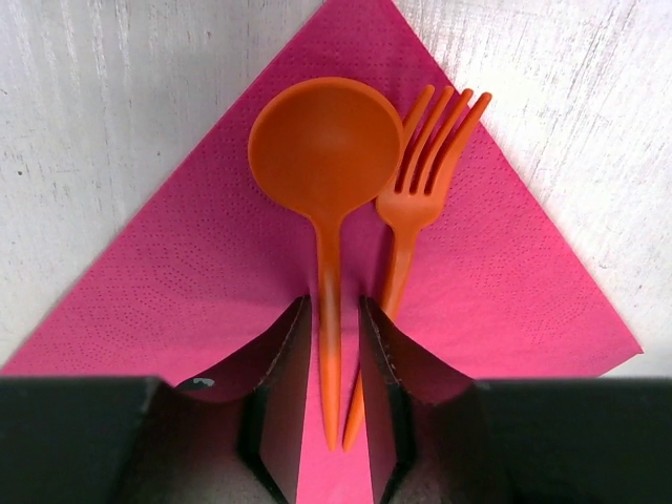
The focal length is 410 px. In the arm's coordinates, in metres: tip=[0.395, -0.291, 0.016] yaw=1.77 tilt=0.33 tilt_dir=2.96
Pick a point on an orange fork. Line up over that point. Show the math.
Orange fork: at (412, 202)
Where the gripper would land: (334, 305)
Offset right in the picture ≈ 0.024 m
Offset up in the picture ≈ 0.042 m
Picture right, in the arm's axes = (cos(yaw), sin(yaw)) = (cos(1.77), sin(1.77)) = (-0.198, 0.980)
Picture up, in the arm's axes = (-sin(yaw), cos(yaw)) = (-0.980, -0.198)
Move = offset right × picture right + offset up × picture up = 0.024 × (-0.198, 0.980) + 0.042 × (-0.980, -0.198) = (-0.046, 0.015) m
Target = tip + move = (0.395, -0.291) + (-0.046, 0.015) = (0.349, -0.276) m
Length of the move = √((-0.046)² + 0.015²) = 0.048 m
Already lined up (within 0.02 m)? 0.048 ≥ 0.02, so no
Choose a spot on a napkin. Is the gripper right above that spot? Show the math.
Napkin: at (211, 261)
Where the gripper would land: (334, 305)
Offset right in the picture ≈ -0.040 m
Offset up in the picture ≈ 0.020 m
Picture right, in the arm's axes = (cos(yaw), sin(yaw)) = (cos(1.77), sin(1.77)) = (-0.198, 0.980)
Picture up, in the arm's axes = (-sin(yaw), cos(yaw)) = (-0.980, -0.198)
Move = offset right × picture right + offset up × picture up = -0.040 × (-0.198, 0.980) + 0.020 × (-0.980, -0.198) = (-0.012, -0.043) m
Target = tip + move = (0.395, -0.291) + (-0.012, -0.043) = (0.383, -0.334) m
Length of the move = √((-0.012)² + (-0.043)²) = 0.045 m
Lined up (within 0.02 m)? 0.045 ≥ 0.02, so no
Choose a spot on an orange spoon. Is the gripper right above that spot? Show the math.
Orange spoon: at (326, 149)
Where the gripper would land: (334, 305)
Offset right in the picture ≈ -0.003 m
Offset up in the picture ≈ 0.062 m
Picture right, in the arm's axes = (cos(yaw), sin(yaw)) = (cos(1.77), sin(1.77)) = (-0.198, 0.980)
Picture up, in the arm's axes = (-sin(yaw), cos(yaw)) = (-0.980, -0.198)
Move = offset right × picture right + offset up × picture up = -0.003 × (-0.198, 0.980) + 0.062 × (-0.980, -0.198) = (-0.060, -0.015) m
Target = tip + move = (0.395, -0.291) + (-0.060, -0.015) = (0.335, -0.306) m
Length of the move = √((-0.060)² + (-0.015)²) = 0.062 m
Lined up (within 0.02 m)? 0.062 ≥ 0.02, so no
